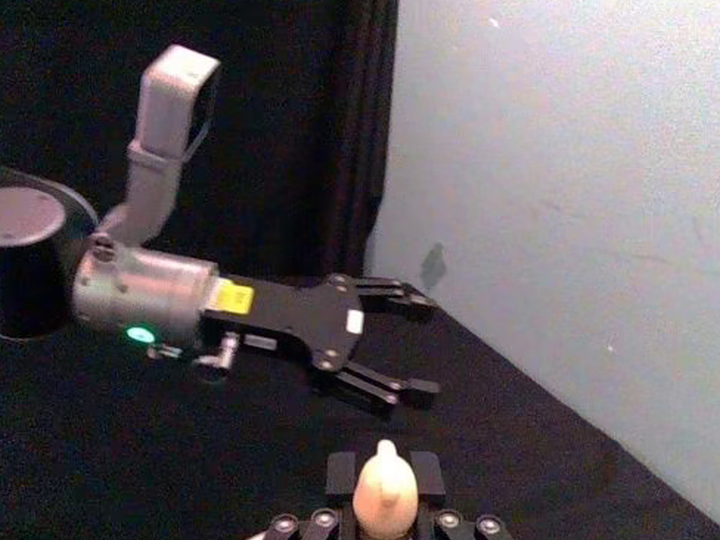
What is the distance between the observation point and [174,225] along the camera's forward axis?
929mm

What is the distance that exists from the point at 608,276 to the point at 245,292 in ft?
1.15

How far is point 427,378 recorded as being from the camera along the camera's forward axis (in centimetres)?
60.1

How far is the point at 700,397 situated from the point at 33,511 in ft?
1.60

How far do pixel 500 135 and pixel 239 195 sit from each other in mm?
452

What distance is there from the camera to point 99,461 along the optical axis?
16.36 inches

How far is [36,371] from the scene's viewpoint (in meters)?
0.52

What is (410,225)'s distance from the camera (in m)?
0.91

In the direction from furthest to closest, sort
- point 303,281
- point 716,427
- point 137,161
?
point 303,281 → point 716,427 → point 137,161

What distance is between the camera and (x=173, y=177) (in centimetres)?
31.2

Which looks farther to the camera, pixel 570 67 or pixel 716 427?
pixel 570 67

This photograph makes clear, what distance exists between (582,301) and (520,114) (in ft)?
0.75

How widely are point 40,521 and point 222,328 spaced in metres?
0.17

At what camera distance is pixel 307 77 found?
94.8cm

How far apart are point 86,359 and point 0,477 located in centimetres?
18.0

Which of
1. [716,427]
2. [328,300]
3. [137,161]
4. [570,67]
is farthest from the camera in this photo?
[570,67]

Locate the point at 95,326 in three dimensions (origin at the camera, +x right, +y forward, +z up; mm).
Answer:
(-163, 355, -35)

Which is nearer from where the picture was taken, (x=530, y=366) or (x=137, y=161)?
(x=137, y=161)

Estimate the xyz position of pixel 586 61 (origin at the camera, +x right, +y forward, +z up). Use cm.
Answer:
(21.9, 56.7, 20.2)

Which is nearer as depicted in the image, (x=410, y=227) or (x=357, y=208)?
(x=410, y=227)

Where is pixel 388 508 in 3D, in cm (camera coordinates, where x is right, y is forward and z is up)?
(0.7, 13.5, -5.6)

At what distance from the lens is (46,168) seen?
0.83 metres

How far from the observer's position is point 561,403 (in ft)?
1.89
